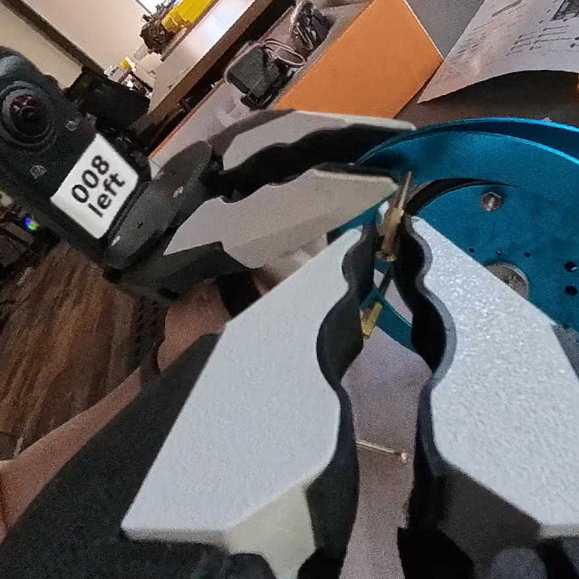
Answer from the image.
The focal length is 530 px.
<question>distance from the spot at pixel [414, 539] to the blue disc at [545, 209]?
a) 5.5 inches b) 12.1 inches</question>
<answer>a</answer>
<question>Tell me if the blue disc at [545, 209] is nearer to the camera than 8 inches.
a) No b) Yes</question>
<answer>b</answer>
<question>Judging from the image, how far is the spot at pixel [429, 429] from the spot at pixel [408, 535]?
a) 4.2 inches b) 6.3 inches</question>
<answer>b</answer>
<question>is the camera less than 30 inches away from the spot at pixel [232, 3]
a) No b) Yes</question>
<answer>a</answer>
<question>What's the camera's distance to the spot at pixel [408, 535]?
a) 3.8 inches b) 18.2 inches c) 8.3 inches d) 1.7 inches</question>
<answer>c</answer>
